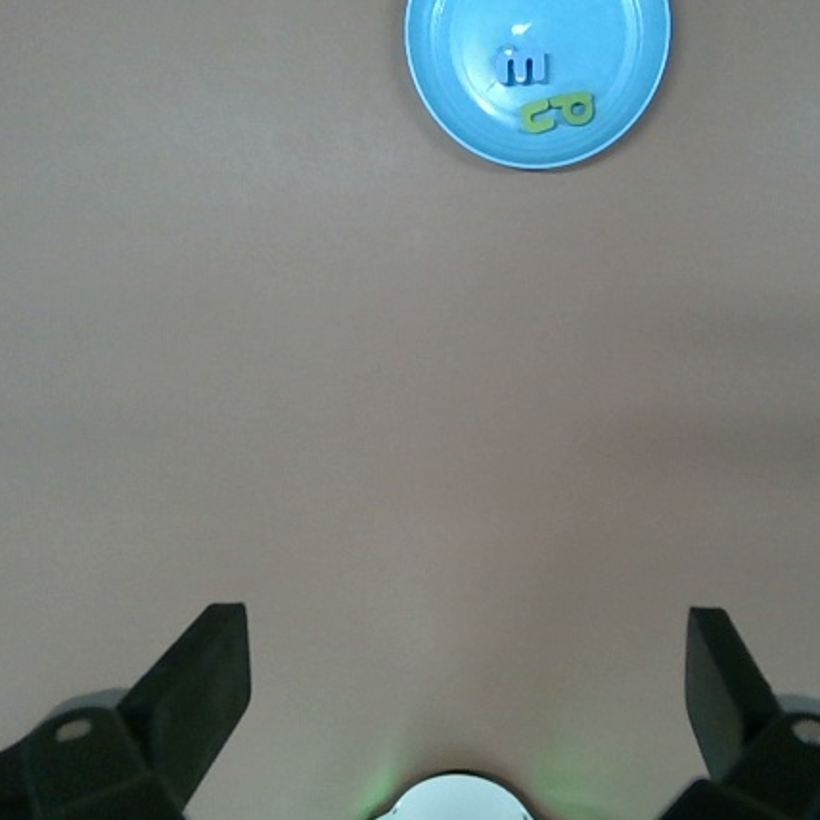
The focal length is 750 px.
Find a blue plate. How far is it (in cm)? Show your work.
Location: (539, 0)
Edge pixels: (407, 34), (669, 34)
Size in the image = 669 - 407 = 262 px
True size ~ 19.8 cm
Depth = focal length * true size / size in the image = 750 * 19.8 / 262 = 56.7 cm
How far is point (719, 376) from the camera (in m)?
0.626
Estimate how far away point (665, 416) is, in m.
0.635
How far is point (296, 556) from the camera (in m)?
0.673
